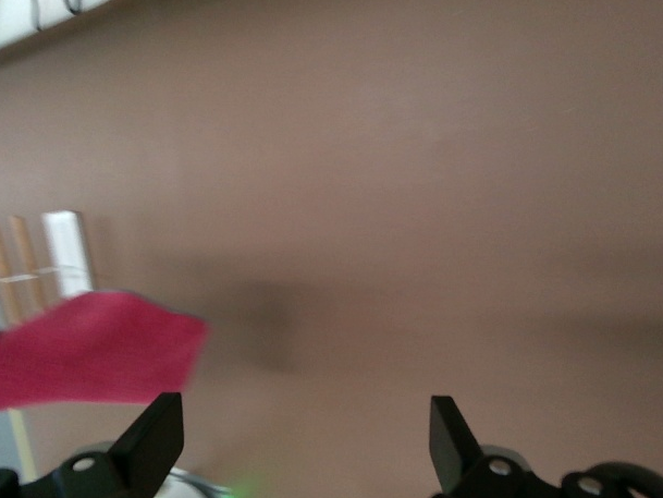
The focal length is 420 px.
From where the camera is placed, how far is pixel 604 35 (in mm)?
415

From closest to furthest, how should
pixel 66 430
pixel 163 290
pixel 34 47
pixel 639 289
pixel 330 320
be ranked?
pixel 639 289 → pixel 330 320 → pixel 163 290 → pixel 34 47 → pixel 66 430

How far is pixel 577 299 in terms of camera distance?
1.545ft

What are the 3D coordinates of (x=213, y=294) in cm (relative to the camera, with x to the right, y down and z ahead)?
(-20.9, 8.1, 75.1)

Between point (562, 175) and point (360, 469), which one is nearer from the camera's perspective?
point (562, 175)

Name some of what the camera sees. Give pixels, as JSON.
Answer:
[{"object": "towel", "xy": [90, 347]}]

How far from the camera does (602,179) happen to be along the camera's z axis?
0.438 metres

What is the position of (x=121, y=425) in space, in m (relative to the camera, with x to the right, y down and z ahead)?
(-0.478, 0.401, 0.956)

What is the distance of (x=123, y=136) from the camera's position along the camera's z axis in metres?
0.791

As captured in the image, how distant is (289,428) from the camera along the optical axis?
721 mm

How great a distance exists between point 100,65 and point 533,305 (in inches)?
33.01

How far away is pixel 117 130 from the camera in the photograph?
798 millimetres

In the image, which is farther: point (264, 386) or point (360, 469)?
point (264, 386)

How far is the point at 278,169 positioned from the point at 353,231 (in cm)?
15.2

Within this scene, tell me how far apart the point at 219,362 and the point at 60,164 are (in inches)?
21.90

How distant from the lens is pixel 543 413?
0.511 metres

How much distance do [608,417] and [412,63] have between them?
1.568 feet

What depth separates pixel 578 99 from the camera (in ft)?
1.430
